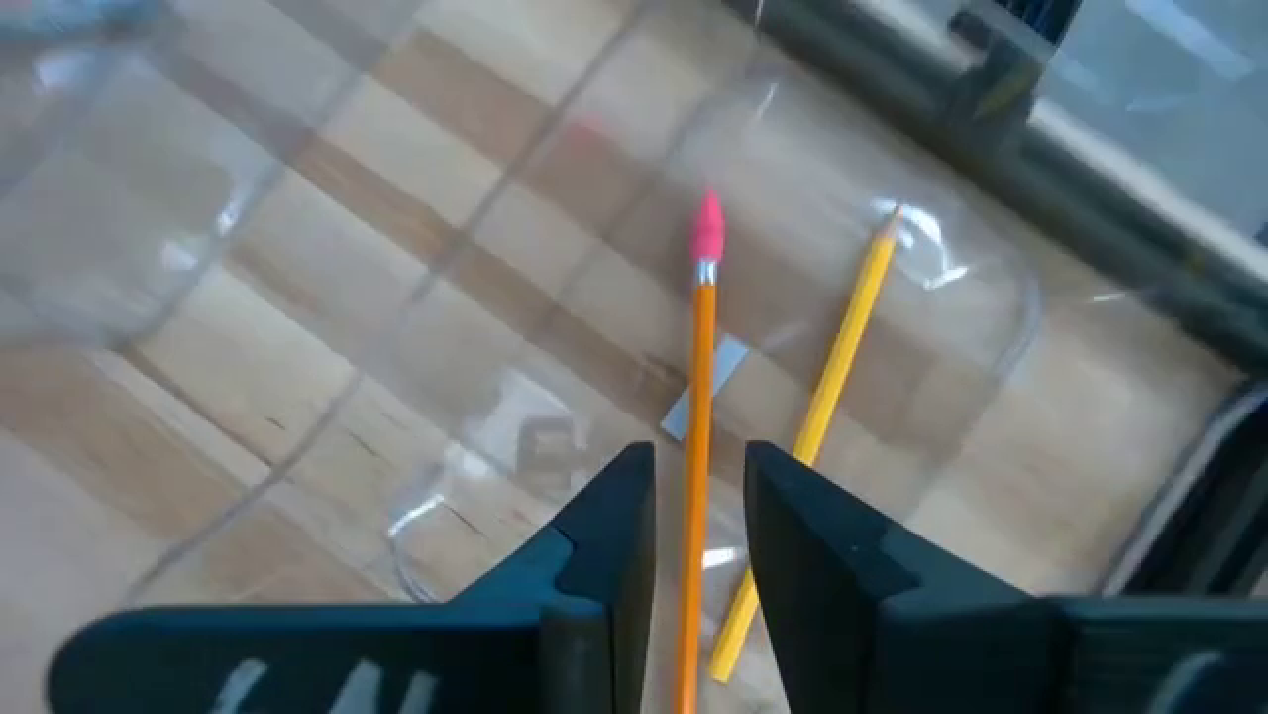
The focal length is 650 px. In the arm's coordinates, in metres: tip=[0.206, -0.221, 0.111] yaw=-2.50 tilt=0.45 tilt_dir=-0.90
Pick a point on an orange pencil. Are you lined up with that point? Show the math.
Orange pencil: at (710, 231)
Where the gripper would land: (682, 443)
Gap right in the picture ≈ 0.009 m
Gap up in the picture ≈ 0.074 m
Picture right, in the arm's axes = (cos(yaw), sin(yaw)) = (cos(-2.50), sin(-2.50)) = (-0.801, -0.598)
Picture up, in the arm's axes = (-sin(yaw), cos(yaw)) = (0.598, -0.801)
Move = gap right * picture right + gap up * picture up = 0.009 * (-0.801, -0.598) + 0.074 * (0.598, -0.801) = (0.037, -0.065) m
New position = tip + move = (0.206, -0.221) + (0.037, -0.065) = (0.243, -0.286) m
Length of the move = sqrt(0.037^2 + (-0.065)^2) = 0.075 m
Lined up (within 0.02 m)? 0.075 >= 0.02, so no
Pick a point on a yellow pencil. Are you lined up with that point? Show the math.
Yellow pencil: at (878, 258)
Where the gripper would land: (682, 443)
Gap right in the picture ≈ 0.070 m
Gap up in the picture ≈ 0.066 m
Picture right, in the arm's axes = (cos(yaw), sin(yaw)) = (cos(-2.50), sin(-2.50)) = (-0.801, -0.598)
Picture up, in the arm's axes = (-sin(yaw), cos(yaw)) = (0.598, -0.801)
Move = gap right * picture right + gap up * picture up = 0.070 * (-0.801, -0.598) + 0.066 * (0.598, -0.801) = (-0.017, -0.095) m
New position = tip + move = (0.206, -0.221) + (-0.017, -0.095) = (0.189, -0.316) m
Length of the move = sqrt((-0.017)^2 + (-0.095)^2) = 0.097 m
Lined up (within 0.02 m)? 0.097 >= 0.02, so no
